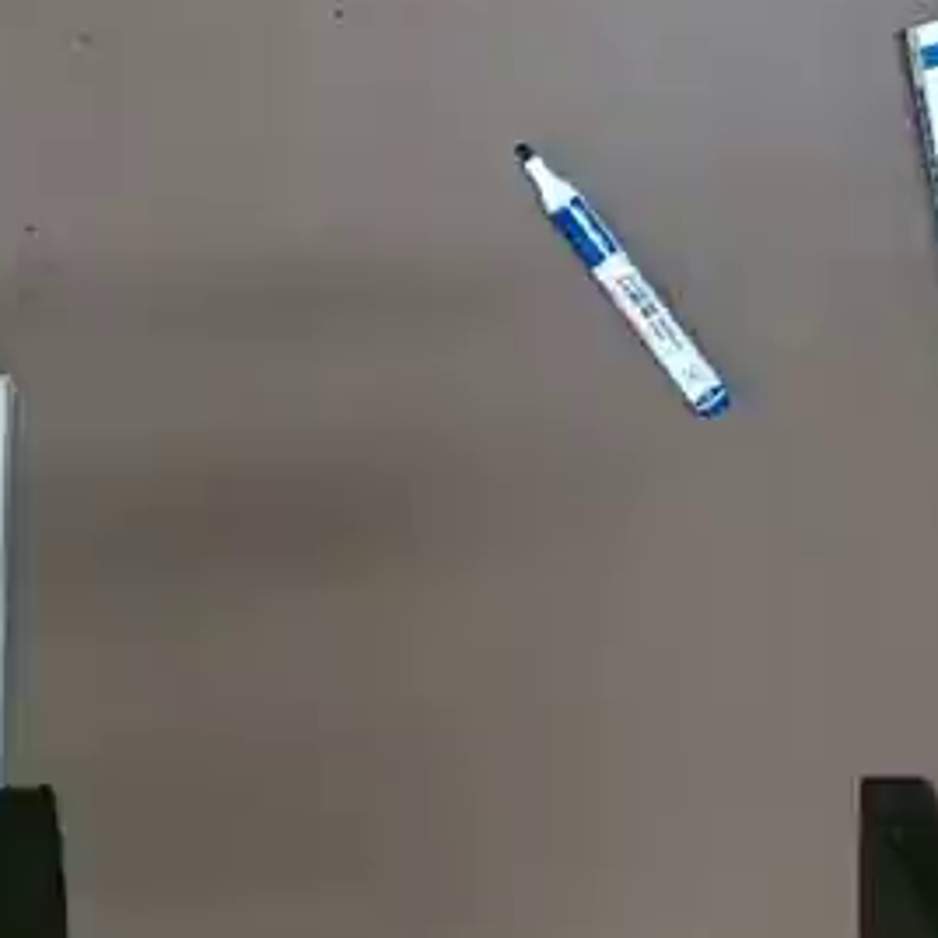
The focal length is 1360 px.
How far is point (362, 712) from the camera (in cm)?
58.7
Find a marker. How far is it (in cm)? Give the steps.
Location: (621, 285)
Endpoints: (520, 145), (719, 411)
Apparent span = √((719 - 520)² + (411 - 145)²) = 332 px
Actual span ≈ 13.7 cm
Depth = focal length · actual span / apparent span = 1360 · 13.7 / 332 = 56.1 cm
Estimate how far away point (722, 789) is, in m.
0.60
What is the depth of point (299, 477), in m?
0.57
